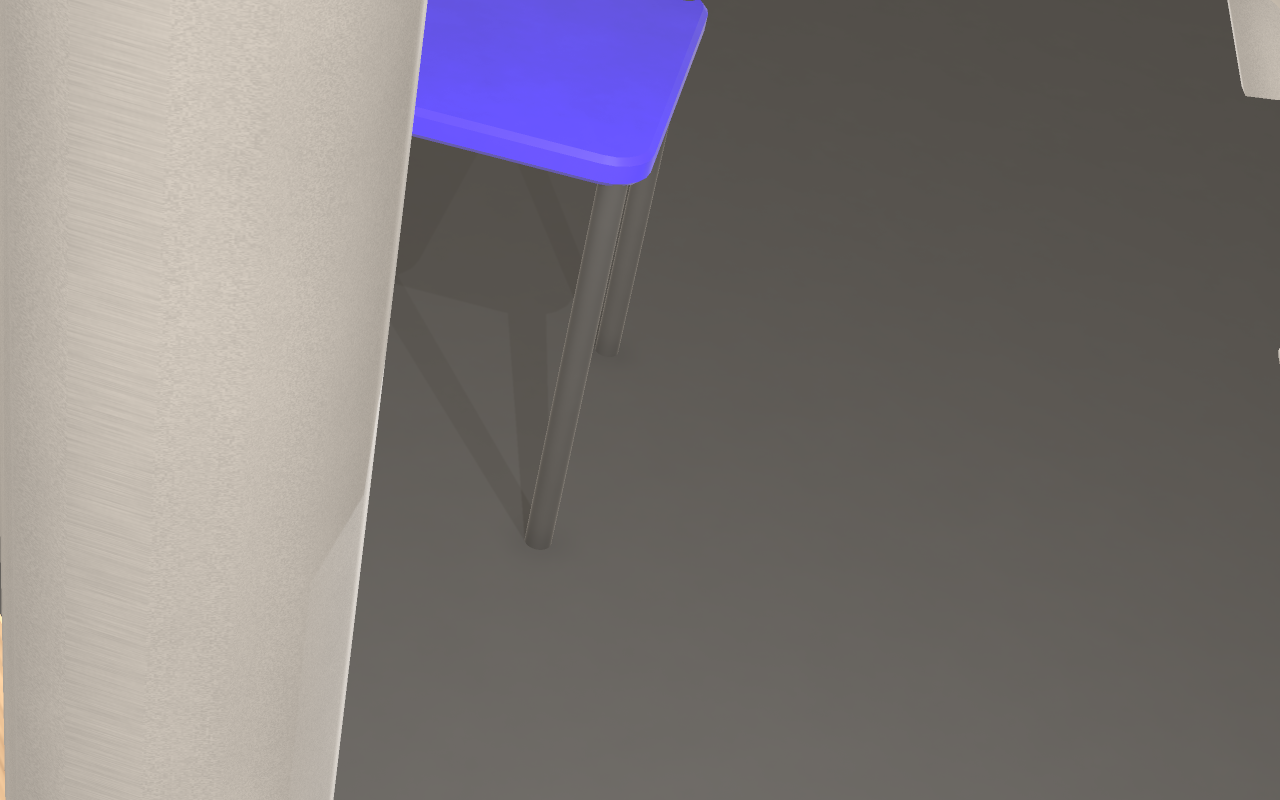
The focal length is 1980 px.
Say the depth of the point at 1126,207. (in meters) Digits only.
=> 2.94
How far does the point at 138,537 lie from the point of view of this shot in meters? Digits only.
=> 0.37
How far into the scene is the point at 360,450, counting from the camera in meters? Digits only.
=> 0.39
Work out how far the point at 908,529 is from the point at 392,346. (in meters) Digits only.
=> 0.62
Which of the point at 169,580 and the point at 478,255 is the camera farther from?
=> point at 478,255
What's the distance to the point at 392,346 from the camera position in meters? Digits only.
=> 2.28
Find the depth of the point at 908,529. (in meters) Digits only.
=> 2.19
